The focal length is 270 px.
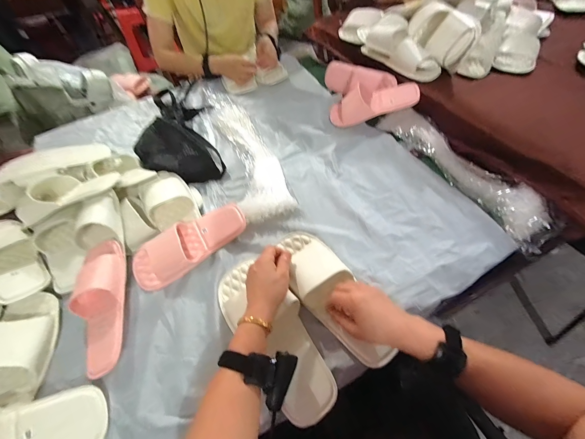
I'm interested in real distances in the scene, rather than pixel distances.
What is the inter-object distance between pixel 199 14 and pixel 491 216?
1.066 meters

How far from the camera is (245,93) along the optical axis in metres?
0.892

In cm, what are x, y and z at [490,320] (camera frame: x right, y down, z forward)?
(79.5, 40.6, 109.0)

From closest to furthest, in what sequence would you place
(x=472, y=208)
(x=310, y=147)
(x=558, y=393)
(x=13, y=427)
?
(x=558, y=393)
(x=13, y=427)
(x=472, y=208)
(x=310, y=147)

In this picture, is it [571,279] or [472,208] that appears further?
[571,279]

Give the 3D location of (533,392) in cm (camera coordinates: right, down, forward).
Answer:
(27.8, 19.9, 31.4)

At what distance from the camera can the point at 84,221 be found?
51.6 centimetres

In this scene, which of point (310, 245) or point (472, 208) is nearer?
point (310, 245)

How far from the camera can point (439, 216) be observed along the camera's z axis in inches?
22.62

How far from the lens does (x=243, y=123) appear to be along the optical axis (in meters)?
0.738

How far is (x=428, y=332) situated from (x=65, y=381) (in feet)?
1.845

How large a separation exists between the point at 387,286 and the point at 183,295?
0.378m

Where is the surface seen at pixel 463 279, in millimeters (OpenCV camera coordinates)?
(309, 109, 492)

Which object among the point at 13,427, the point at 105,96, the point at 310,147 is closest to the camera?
the point at 13,427

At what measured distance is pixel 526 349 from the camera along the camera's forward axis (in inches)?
40.85

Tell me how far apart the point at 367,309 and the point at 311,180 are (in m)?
0.350

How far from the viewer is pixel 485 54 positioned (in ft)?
2.334

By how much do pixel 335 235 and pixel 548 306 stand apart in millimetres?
1111

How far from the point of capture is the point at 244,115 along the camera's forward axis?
2.484ft

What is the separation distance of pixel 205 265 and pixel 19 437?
1.114ft

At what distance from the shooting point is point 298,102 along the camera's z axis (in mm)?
826

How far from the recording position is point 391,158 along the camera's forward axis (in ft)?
2.206

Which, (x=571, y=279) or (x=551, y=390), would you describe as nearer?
(x=551, y=390)
